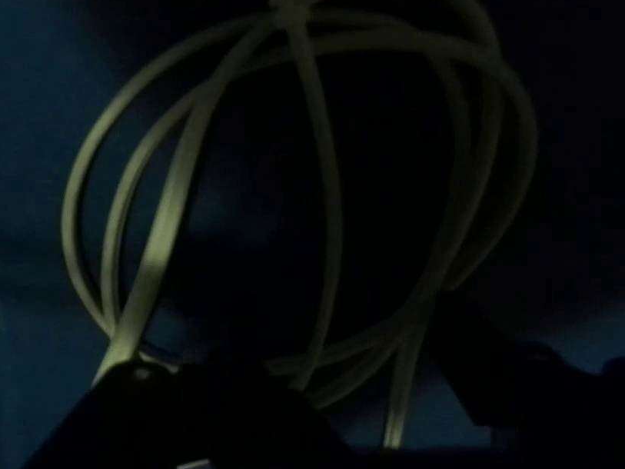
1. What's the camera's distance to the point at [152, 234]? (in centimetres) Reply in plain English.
Somewhere near 15.7 cm.
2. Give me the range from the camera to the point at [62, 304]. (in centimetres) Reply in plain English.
Looks like 17.5 cm.
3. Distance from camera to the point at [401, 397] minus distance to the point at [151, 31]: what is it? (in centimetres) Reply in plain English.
Around 5.6 cm, I think.
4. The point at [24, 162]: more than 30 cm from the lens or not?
Nope
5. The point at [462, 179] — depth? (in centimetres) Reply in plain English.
Close to 16.3 cm.
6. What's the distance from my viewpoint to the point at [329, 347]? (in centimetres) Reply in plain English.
18.5 cm.
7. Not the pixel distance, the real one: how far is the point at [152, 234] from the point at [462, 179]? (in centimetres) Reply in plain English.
That's roughly 8.8 cm.
